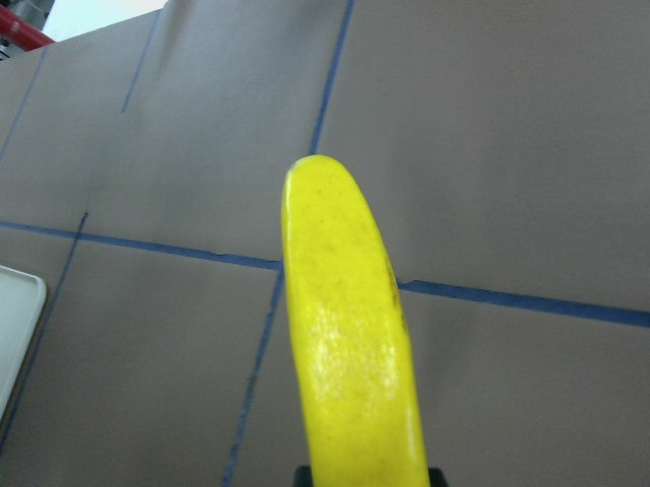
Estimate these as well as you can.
Tell me which of point (391, 207) and point (383, 370) sits nearer to the lens.
In the comparison between point (391, 207) and point (383, 370), the closer to the camera is point (383, 370).
What's the range from the camera to point (122, 82)? Roughly is fine.
Point (122, 82) has a depth from the camera of 77 cm.
Can you tell how far point (259, 342) is from the camera? Roughly is fine.
Relative to the camera, point (259, 342) sits at a depth of 45 cm.
Report the depth value at point (116, 202). Roughly is fine.
The scene depth at point (116, 202) is 66 cm.
the depth at point (126, 225)? Roughly is fine.
The distance from the camera to point (126, 225) is 63 cm.
please estimate depth for point (84, 320)
Roughly is fine.
In camera coordinates, point (84, 320) has a depth of 62 cm.
If you stretched a string from point (126, 225) straight to point (84, 320), how long would it be? Roughly is fine.
The distance from point (126, 225) to point (84, 320) is 13 cm.
